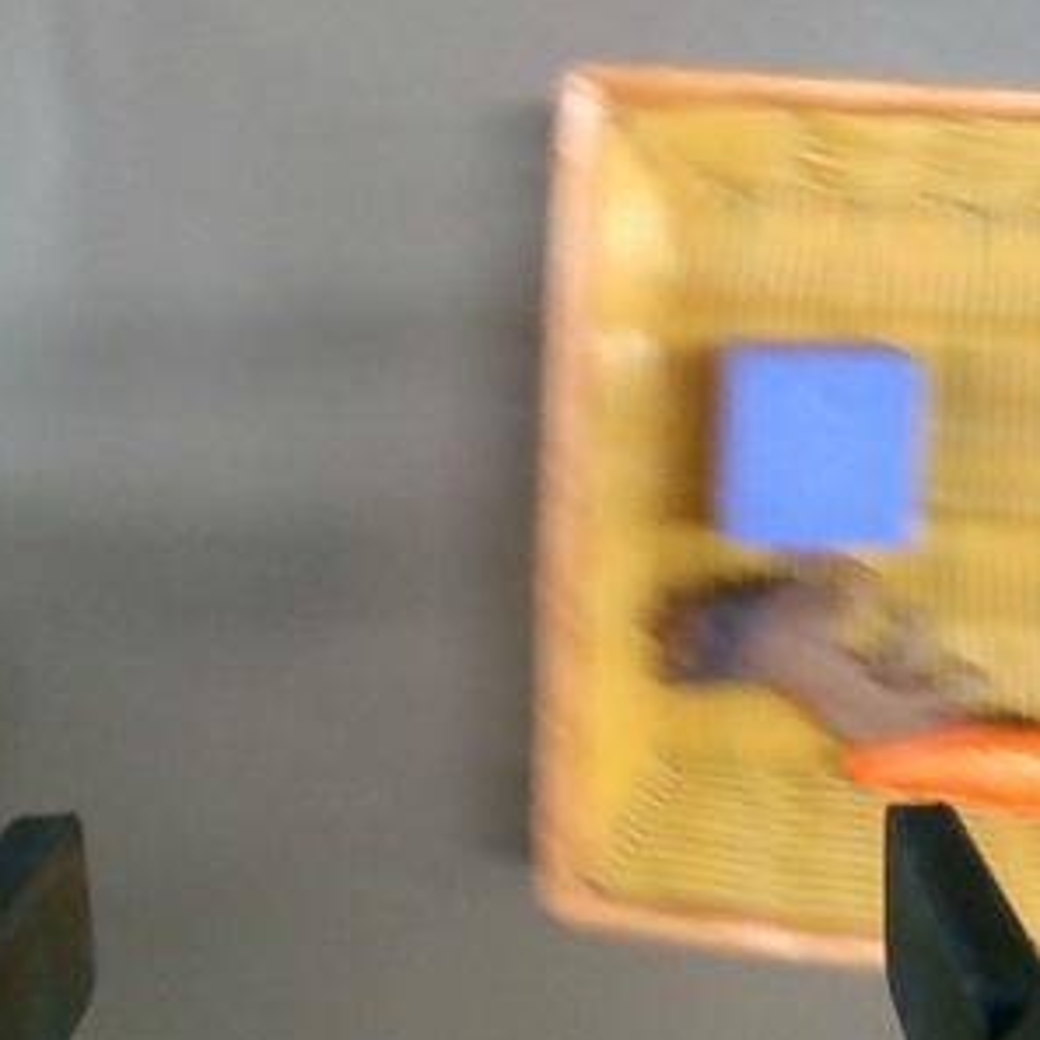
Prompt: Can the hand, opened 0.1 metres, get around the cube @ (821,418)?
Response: yep

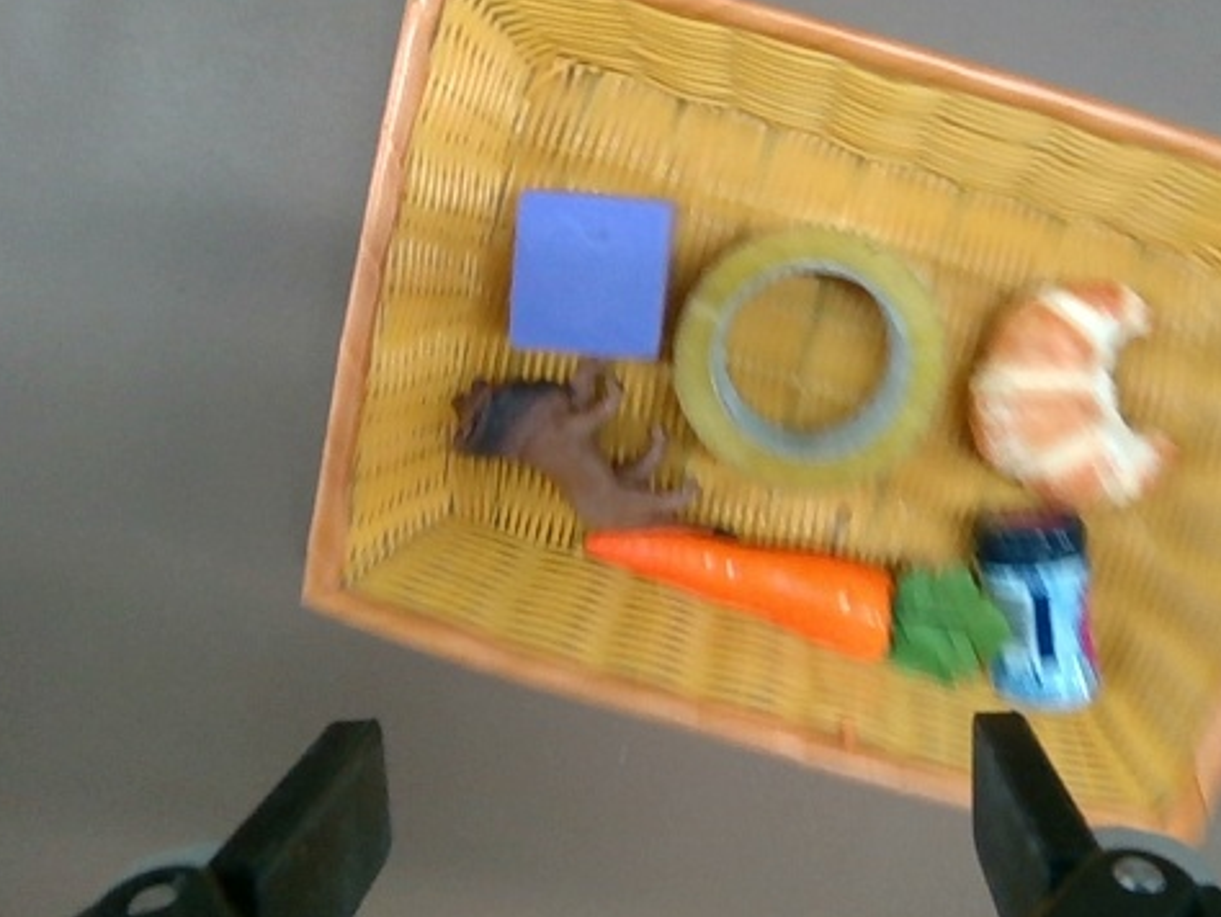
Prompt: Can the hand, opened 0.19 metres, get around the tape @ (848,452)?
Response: yep

